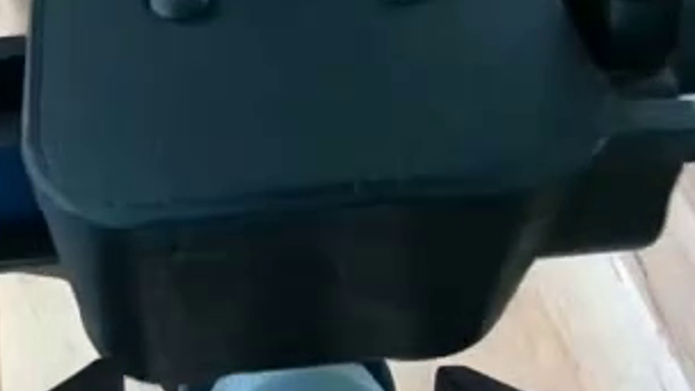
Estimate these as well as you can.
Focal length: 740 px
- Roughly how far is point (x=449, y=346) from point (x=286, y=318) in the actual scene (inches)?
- 0.7 in
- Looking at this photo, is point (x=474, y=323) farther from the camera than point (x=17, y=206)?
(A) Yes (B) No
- (B)
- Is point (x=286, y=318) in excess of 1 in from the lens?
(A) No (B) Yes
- (B)
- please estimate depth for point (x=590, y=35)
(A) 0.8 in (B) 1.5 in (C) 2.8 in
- (C)
